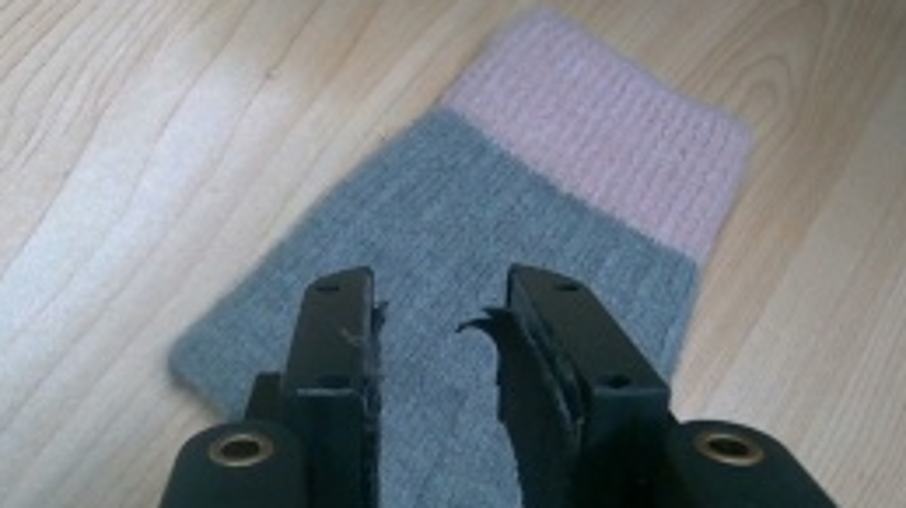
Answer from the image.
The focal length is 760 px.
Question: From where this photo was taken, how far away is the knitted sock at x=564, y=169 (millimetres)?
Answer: 219

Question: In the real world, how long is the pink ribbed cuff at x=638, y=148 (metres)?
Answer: 0.086

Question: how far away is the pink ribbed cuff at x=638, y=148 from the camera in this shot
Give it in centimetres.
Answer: 23.0

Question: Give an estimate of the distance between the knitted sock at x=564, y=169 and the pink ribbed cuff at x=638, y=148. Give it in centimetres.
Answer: 2.9

